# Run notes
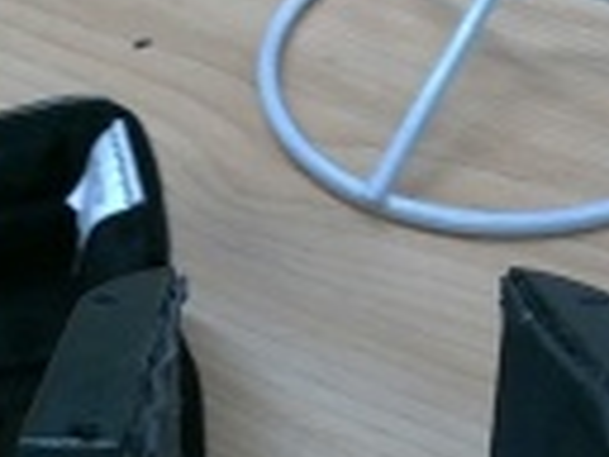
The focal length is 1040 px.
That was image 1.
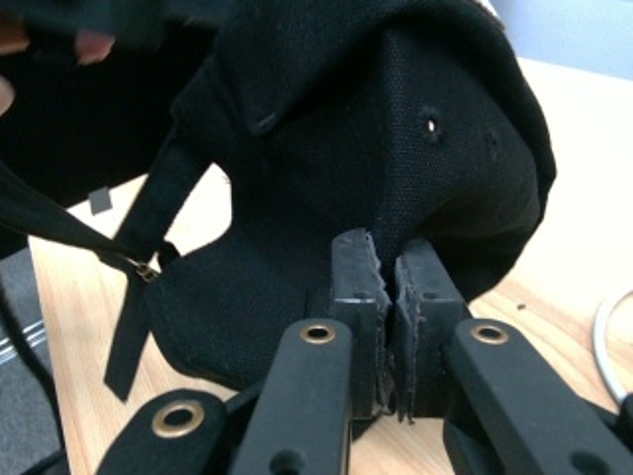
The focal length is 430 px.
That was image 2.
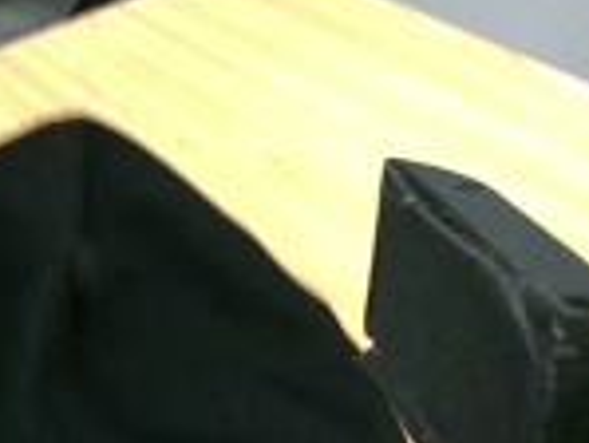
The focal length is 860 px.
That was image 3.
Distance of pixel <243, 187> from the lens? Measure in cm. 38.4 cm
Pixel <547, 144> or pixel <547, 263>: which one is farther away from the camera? pixel <547, 144>
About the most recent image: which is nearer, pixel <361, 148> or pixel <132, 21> pixel <361, 148>
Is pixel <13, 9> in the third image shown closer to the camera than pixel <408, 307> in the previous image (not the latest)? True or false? false
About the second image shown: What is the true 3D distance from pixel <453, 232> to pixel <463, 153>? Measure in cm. 3.7 cm
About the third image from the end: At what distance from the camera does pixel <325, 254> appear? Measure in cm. 25.0 cm
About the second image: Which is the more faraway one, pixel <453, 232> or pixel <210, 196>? pixel <210, 196>
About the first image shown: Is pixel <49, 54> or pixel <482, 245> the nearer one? pixel <482, 245>
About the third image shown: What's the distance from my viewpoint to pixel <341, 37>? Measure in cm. 50.6 cm
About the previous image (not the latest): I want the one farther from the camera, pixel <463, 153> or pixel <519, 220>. pixel <519, 220>
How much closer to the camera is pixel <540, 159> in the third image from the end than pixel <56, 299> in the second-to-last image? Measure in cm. 9.1 cm
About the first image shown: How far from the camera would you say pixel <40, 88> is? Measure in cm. 30.9 cm
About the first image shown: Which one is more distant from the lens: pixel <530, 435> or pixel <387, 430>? pixel <387, 430>
